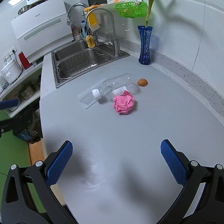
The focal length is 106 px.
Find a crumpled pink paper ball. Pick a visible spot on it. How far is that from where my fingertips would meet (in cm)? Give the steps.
Where the fingertips would meet: pixel (116, 140), depth ≈ 12.9 cm
Crumpled pink paper ball: pixel (124, 104), depth ≈ 27.3 cm
Forward = object depth − fingertip depth = 27.3 − 12.9 = 14.4 cm
Right of the fingertips ≈ 2.2 cm
Down from the fingertips ≈ -5.5 cm
Straight-line distance = √(forward² + right² + down²) = √(14.4² + 2.2² + (-5.5)²) = 15.6 cm
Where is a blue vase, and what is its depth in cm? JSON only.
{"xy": [144, 45], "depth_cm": 36.1}
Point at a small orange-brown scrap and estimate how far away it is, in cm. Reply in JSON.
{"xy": [142, 82], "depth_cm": 34.3}
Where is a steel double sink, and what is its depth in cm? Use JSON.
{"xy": [83, 60], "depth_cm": 69.1}
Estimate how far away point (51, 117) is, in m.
0.315
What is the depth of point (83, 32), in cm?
84.5
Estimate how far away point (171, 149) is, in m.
0.086
